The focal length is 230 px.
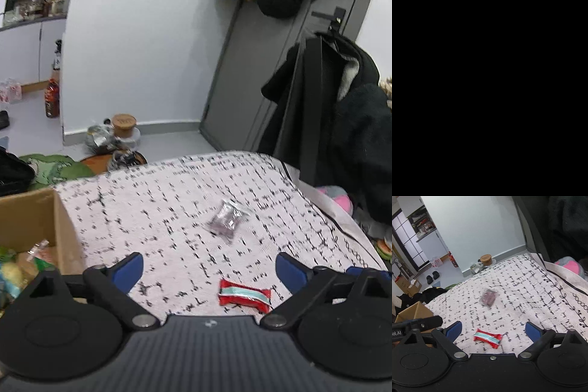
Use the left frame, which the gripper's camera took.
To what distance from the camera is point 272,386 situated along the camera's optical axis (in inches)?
1.31

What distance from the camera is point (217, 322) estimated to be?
5.8 centimetres

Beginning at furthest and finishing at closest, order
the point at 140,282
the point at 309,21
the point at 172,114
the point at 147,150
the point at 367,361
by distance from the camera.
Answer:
the point at 172,114 > the point at 147,150 > the point at 309,21 > the point at 140,282 > the point at 367,361

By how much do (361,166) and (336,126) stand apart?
10.0cm

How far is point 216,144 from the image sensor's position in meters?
1.419

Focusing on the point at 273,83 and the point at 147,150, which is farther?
the point at 147,150

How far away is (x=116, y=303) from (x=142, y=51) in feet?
4.104

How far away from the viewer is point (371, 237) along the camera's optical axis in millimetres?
387

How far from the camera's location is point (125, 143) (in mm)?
1147

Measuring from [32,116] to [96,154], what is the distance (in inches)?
32.18

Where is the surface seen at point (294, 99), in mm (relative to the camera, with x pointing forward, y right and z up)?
(447, 224, 225)

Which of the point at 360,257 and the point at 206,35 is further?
the point at 206,35

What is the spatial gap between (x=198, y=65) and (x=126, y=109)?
501 millimetres

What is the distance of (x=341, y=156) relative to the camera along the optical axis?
37.8cm

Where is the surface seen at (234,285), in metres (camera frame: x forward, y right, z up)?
(0.255, 0.045, -0.109)

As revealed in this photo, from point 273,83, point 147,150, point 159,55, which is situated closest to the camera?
point 273,83

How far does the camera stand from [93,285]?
7.7cm

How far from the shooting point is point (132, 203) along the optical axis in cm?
32.4

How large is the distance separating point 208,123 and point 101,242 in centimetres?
131.5

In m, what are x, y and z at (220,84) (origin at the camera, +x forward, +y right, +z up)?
(1.266, 0.141, 0.692)

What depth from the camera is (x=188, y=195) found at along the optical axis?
36.1cm

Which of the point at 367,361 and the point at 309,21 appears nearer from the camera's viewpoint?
the point at 367,361

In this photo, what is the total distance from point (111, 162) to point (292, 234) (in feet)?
2.822
